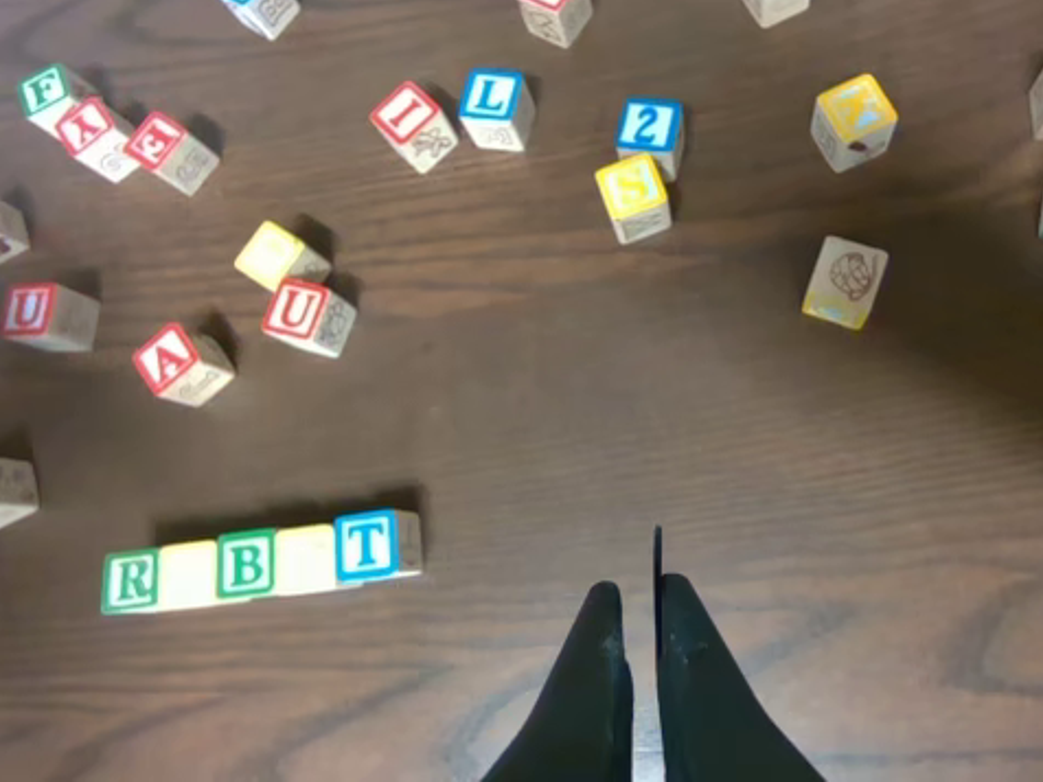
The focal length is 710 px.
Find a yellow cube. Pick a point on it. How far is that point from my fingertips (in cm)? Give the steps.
Where the fingertips would meet: at (623, 646), depth ≈ 9.5 cm
Yellow cube: at (277, 257), depth ≈ 37.0 cm
Ahead = object depth - fingertip depth = 37.0 - 9.5 = 27.5 cm
Right of the fingertips ≈ -18.1 cm
Down from the fingertips ≈ -10.2 cm
Straight-line distance = sqrt(ahead^2 + right^2 + down^2) = sqrt(27.5^2 + (-18.1)^2 + (-10.2)^2) = 34.5 cm
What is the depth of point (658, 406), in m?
0.357
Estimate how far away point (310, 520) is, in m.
0.368
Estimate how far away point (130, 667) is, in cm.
36.2
